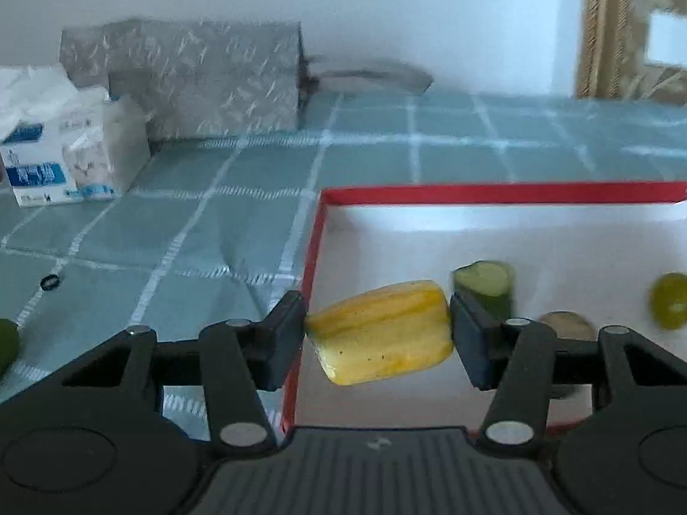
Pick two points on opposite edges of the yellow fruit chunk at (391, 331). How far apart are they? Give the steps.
True size ≈ 4.1 cm
Edge pixels: (315, 350), (449, 317)
Size in pixels = √((449 - 315)² + (350 - 317)²) = 138 px
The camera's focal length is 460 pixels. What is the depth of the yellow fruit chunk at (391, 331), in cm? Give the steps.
Distance = focal length × true size / size in pixels = 460 × 4.1 / 138 = 13.7 cm
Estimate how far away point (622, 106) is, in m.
0.600
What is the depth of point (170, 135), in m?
0.451
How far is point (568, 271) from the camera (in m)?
0.283
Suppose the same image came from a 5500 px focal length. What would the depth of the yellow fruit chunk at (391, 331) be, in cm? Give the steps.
Distance = focal length × true size / size in pixels = 5500 × 4.1 / 138 = 163.4 cm
